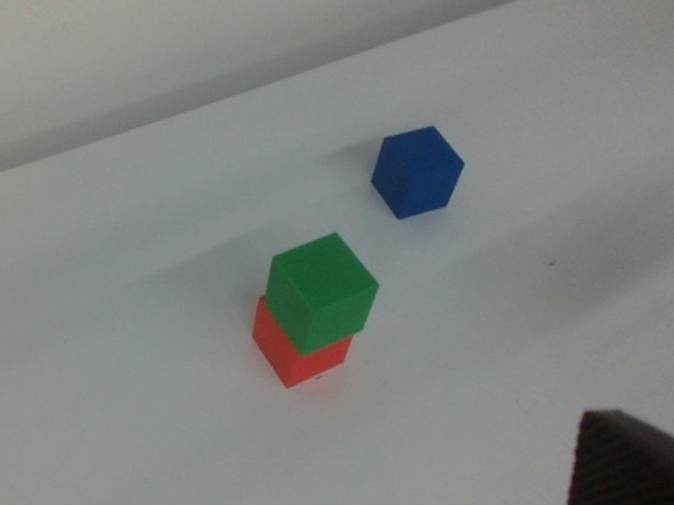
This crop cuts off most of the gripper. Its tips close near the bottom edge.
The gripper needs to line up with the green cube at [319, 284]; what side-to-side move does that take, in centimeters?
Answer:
Close to 4.3 cm to the right.
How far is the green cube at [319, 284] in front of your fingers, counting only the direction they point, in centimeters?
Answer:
Close to 33.2 cm.
